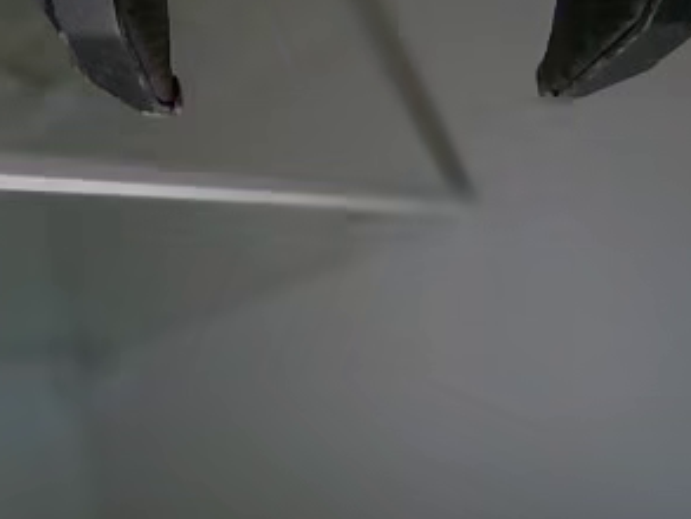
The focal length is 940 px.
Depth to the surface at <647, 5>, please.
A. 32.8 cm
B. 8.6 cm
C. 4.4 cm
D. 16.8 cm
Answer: B.
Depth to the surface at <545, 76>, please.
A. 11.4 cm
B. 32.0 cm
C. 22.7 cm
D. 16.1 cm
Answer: A.
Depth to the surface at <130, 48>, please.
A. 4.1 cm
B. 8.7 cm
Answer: B.
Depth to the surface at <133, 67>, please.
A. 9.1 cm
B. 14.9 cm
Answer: A.
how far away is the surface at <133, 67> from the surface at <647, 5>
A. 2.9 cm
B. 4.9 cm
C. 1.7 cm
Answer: B.
